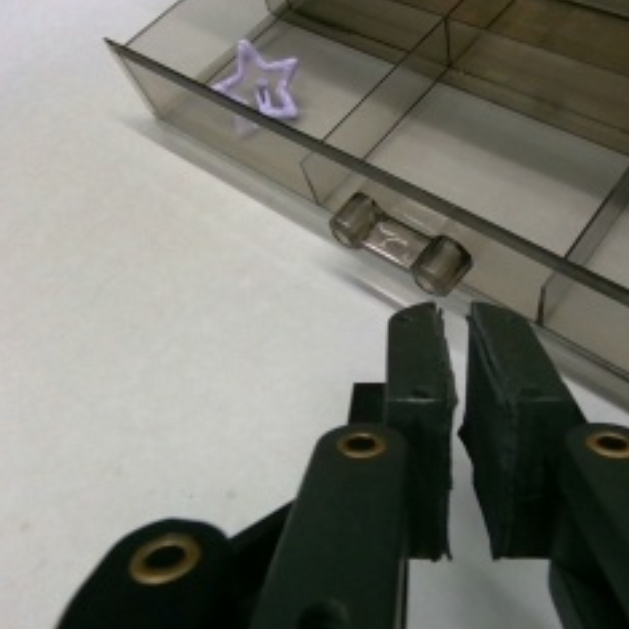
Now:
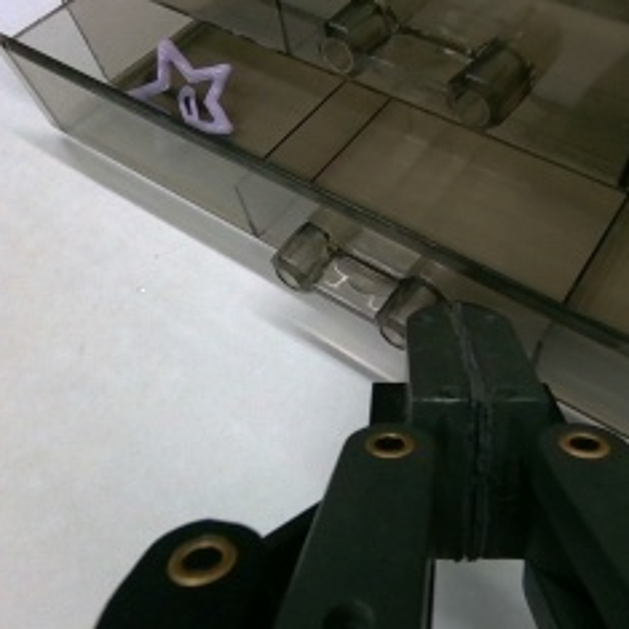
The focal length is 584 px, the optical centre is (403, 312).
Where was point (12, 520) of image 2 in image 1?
[233, 306]
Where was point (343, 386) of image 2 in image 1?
hidden
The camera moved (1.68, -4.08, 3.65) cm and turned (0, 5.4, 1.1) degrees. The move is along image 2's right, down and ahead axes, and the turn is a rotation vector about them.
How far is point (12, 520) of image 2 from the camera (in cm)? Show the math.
In image 1: (233, 306)
Lens distortion: small
Without the rotation = (233, 306) rotated by (0, -5.4, -1.1) degrees = (171, 310)
Shift in y = 310 - 520 = -210 px
Pixels from centre = 310 - 312 = -2 px
Depth = (focal length × move down - pixels from centre × move ahead) / shift = (584 × (-4.08) - (-2) × 3.65) / (-210) = (-2382.72 - (-7.3)) / (-210) = -2375.42 / (-210) = 11.3 cm
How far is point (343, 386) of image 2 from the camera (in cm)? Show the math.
In image 1: hidden, so can't triangulate
Depth ≈ 12.2 cm
